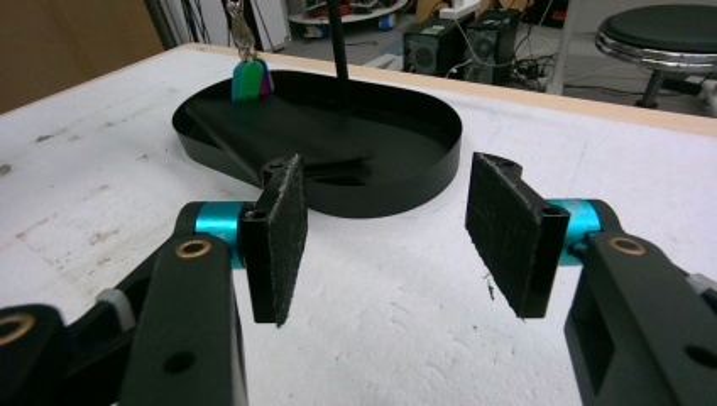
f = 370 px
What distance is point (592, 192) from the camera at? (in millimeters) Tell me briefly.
Point (592, 192) sits about 263mm away.
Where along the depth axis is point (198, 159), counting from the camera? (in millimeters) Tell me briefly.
Depth: 344mm.
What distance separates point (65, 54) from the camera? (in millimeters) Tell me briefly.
Estimated at 1570mm.
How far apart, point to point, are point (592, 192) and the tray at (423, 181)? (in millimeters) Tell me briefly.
Roughly 123mm.
